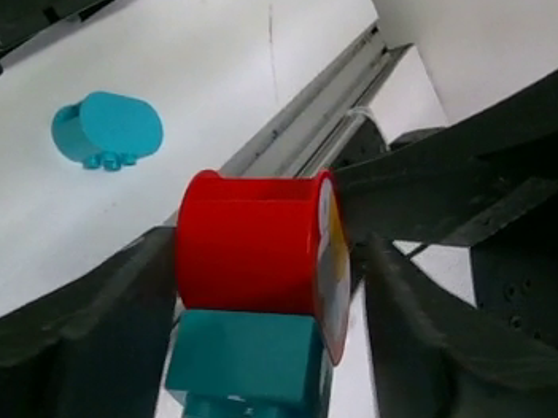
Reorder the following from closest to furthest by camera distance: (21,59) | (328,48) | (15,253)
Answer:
(15,253) < (21,59) < (328,48)

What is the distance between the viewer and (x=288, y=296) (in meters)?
0.14

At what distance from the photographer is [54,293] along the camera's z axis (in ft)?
0.34

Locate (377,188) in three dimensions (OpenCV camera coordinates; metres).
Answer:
(0.026, -0.006, 0.165)

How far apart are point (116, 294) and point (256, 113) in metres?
0.46

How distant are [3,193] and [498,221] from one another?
280 mm

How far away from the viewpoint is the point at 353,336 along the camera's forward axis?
0.61 m

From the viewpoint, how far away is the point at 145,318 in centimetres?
11.9

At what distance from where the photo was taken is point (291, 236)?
13.7 centimetres

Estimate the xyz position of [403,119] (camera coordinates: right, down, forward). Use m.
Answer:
(0.152, -0.109, 0.757)

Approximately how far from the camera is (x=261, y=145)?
55.5 cm

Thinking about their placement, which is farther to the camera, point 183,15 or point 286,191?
point 183,15

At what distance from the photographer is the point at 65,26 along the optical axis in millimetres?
409

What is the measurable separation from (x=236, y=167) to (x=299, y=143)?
0.10 metres

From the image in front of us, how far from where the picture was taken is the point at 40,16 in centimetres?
30.0

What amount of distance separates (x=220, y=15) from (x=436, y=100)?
41.3 centimetres

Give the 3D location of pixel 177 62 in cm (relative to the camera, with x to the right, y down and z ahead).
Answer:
(-7.9, -11.5, 48.4)

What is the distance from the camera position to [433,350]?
78 mm

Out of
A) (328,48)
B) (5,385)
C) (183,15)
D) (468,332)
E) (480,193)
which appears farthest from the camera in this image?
(328,48)

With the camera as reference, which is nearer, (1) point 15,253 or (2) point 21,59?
(1) point 15,253

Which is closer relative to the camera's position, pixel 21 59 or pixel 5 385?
pixel 5 385

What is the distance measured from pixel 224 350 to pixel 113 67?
338mm

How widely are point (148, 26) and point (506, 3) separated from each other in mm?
482
